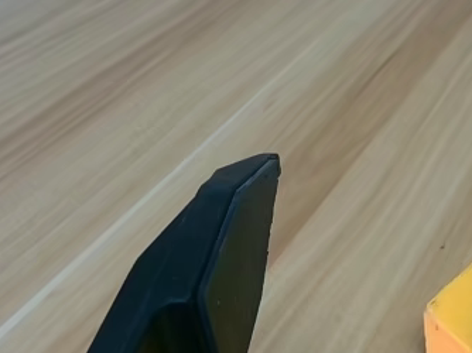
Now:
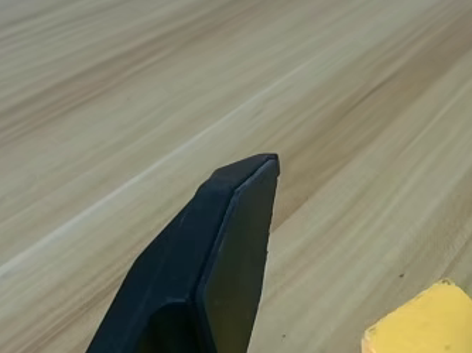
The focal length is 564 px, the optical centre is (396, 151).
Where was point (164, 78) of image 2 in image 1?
[169, 80]
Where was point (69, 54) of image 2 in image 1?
[68, 67]
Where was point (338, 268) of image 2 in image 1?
[379, 248]
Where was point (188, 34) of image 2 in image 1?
[184, 33]
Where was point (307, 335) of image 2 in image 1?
[360, 316]
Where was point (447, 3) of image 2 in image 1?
out of view
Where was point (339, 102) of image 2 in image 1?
[349, 83]
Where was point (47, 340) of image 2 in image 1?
out of view
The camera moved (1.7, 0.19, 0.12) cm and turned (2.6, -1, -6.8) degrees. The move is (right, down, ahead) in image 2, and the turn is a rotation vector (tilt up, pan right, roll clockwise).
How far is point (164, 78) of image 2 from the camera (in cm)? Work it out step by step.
In image 1: (169, 80)
Lens distortion: small
With the camera's turn undone = (169, 80) rotated by (-2.6, 1, 6.8) degrees = (190, 81)
Disparity in x = 190 - 164 = 26 px
Pixels from centre = 190 - 396 = -206 px
Depth = (focal length · move right - pixels from centre · move ahead) / disparity = (564 · 1.7 - (-206) · 0.12) / 26 = (958.8 - (-24.72)) / 26 = 983.52 / 26 = 37.8 cm
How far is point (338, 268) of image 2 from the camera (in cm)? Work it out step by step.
In image 1: (379, 248)
Lens distortion: small
With the camera's turn undone = (379, 248) rotated by (-2.6, 1, 6.8) degrees = (376, 272)
Disparity in x = 376 - 338 = 38 px
Pixels from centre = 376 - 396 = -20 px
Depth = (focal length · move right - pixels from centre · move ahead) / disparity = (564 · 1.7 - (-20) · 0.12) / 38 = (958.8 - (-2.4)) / 38 = 961.2 / 38 = 25.3 cm
